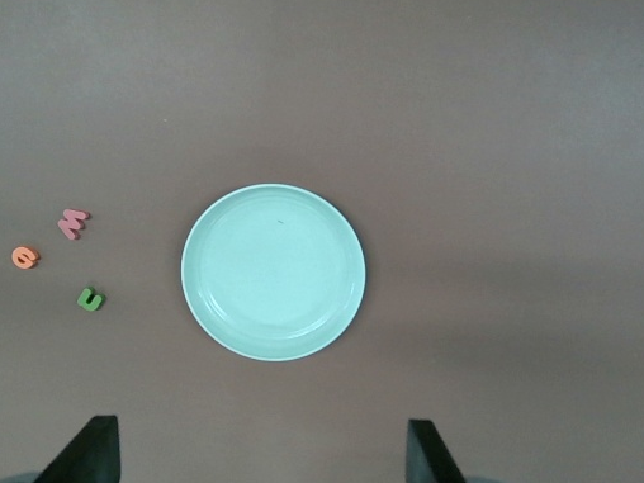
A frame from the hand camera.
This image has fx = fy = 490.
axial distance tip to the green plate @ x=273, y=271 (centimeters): 38.8
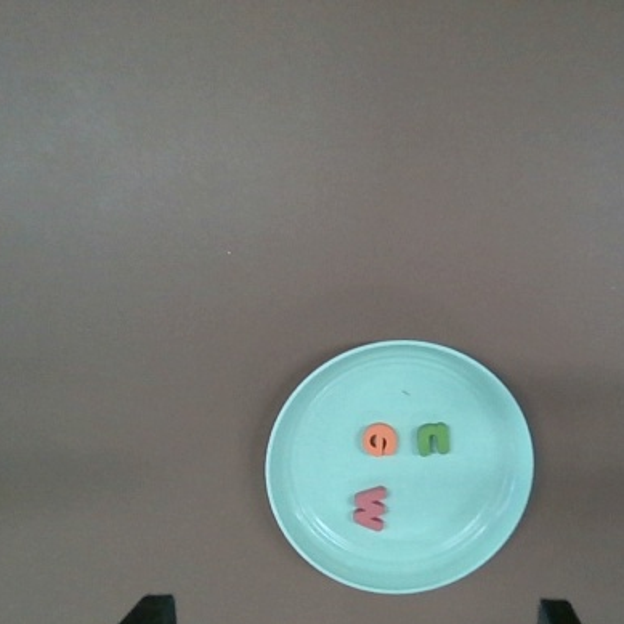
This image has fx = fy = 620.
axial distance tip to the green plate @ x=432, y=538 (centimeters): 32.1
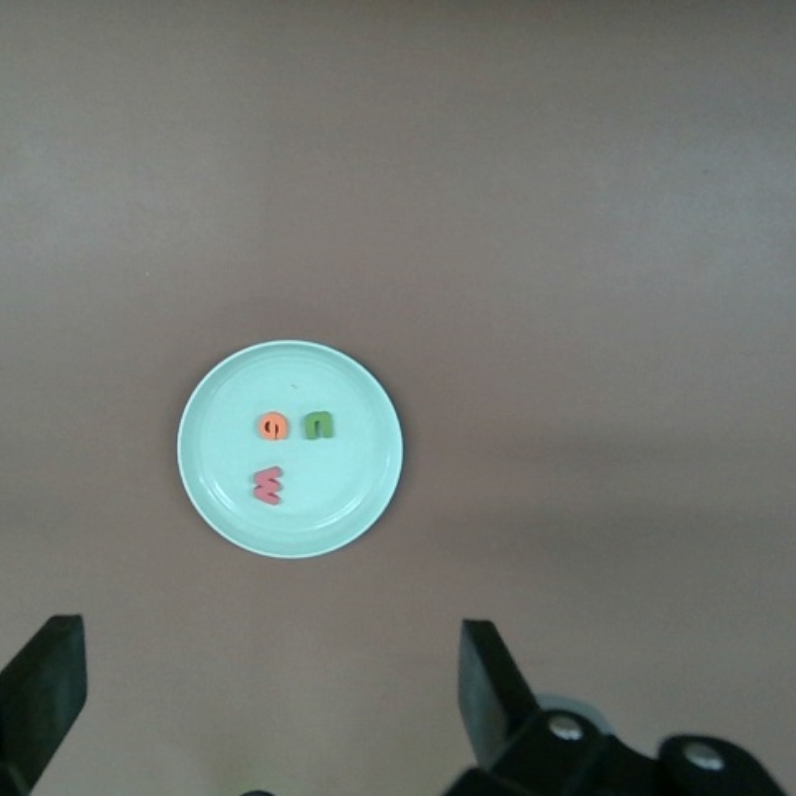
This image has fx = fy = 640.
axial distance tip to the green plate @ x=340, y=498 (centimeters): 42.4
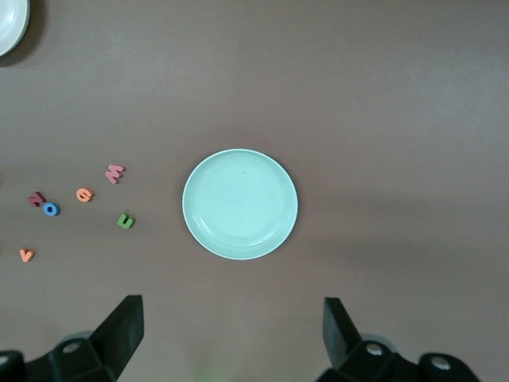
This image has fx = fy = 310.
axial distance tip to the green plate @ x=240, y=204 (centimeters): 38.9
